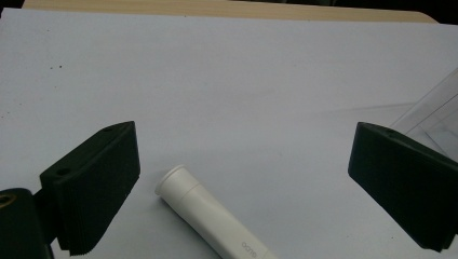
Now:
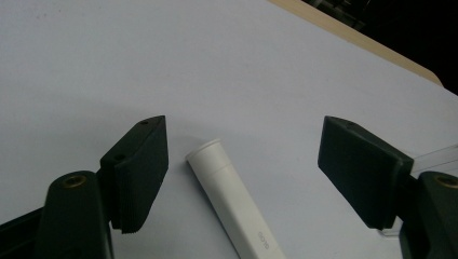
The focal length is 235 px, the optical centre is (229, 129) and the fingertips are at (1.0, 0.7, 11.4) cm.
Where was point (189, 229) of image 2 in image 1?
out of view
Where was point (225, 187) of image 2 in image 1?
[197, 208]
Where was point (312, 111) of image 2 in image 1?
[287, 102]
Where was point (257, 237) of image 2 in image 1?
[241, 248]
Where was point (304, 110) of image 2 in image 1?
[277, 104]
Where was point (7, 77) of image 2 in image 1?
out of view
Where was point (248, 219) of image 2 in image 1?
[228, 232]
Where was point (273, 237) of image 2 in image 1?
[262, 244]
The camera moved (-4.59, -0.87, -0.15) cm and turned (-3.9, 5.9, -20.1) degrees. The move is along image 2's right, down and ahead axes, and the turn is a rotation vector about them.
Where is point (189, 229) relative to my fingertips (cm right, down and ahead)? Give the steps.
Match in image 1: out of view, so can't triangulate
Depth by eye ≈ 14.7 cm
Right of the camera = (x - centre x) · depth / focal length = (189 - 229) · 14.7 / 235 = -2.5 cm
Down from the camera = (y - centre y) · depth / focal length = (229 - 129) · 14.7 / 235 = 6.3 cm
From the fingertips = (right, down, depth) - fingertips = (-2.5, 6.3, 14.7) - (1.0, 0.7, 11.4) = (-3.5, 5.6, 3.3) cm
Between the fingers? no
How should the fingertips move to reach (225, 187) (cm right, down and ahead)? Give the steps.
Match in image 1: (197, 208)
Lens distortion: small
Without the rotation = (197, 208) rotated by (3.9, -5.9, 20.1) degrees = (150, 173)
Disparity in x = 150 - 225 = -75 px
Pixels from centre = 150 - 229 = -79 px
Depth = (focal length · move right - pixels from centre · move ahead) / disparity = (235 · (-4.59) - (-79) · (-0.15)) / (-75) = (-1078.65 - 11.85) / (-75) = -1090.5 / (-75) = 14.5 cm
Right of the camera = (x - centre x) · depth / focal length = (225 - 229) · 14.5 / 235 = -0.2 cm
Down from the camera = (y - centre y) · depth / focal length = (187 - 129) · 14.5 / 235 = 3.6 cm
From the fingertips = (right, down, depth) - fingertips = (-0.2, 3.6, 14.5) - (1.0, 0.7, 11.4) = (-1.2, 2.9, 3.1) cm
Between the fingers? no
